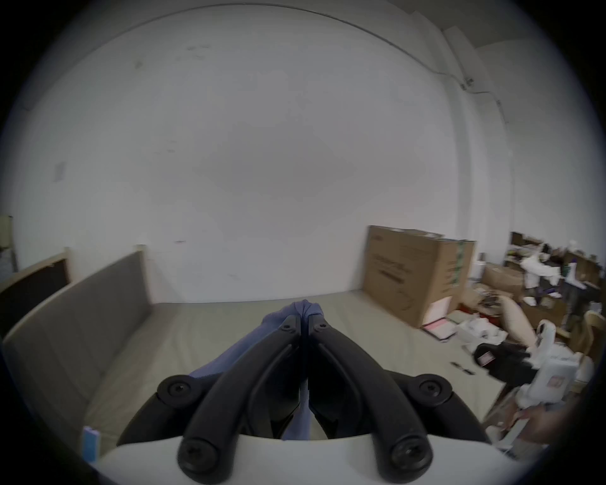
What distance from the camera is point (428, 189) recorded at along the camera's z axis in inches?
55.53

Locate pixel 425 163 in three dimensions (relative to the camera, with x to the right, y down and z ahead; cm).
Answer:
(118.0, -76.7, 135.6)

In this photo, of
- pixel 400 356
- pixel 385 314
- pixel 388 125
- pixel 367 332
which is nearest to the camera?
pixel 400 356

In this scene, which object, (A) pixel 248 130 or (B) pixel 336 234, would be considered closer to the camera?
(A) pixel 248 130

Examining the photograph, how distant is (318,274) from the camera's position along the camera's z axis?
121.0 centimetres

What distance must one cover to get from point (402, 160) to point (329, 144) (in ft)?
2.284

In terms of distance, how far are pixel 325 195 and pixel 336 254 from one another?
0.410m

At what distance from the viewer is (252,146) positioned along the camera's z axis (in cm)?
93.0

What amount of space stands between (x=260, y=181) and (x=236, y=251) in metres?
0.436

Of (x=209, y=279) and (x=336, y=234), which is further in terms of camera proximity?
(x=336, y=234)

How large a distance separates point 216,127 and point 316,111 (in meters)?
0.653

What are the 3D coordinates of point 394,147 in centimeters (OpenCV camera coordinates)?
(75.3, -79.1, 121.9)

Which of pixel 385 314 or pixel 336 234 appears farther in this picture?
pixel 336 234

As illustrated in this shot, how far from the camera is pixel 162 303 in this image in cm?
90.0

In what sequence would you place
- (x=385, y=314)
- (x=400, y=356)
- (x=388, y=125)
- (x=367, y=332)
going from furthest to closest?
(x=388, y=125) → (x=385, y=314) → (x=367, y=332) → (x=400, y=356)

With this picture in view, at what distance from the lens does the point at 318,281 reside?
122.1 cm

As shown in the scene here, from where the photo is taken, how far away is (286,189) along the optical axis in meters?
1.042

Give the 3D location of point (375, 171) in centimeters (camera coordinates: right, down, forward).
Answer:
(53.5, -53.2, 120.2)

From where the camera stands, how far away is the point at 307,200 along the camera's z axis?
1.093 m

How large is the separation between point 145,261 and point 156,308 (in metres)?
0.303

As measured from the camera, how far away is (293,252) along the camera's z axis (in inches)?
44.29

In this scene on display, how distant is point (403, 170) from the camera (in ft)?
4.203

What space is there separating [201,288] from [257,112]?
114.3 cm
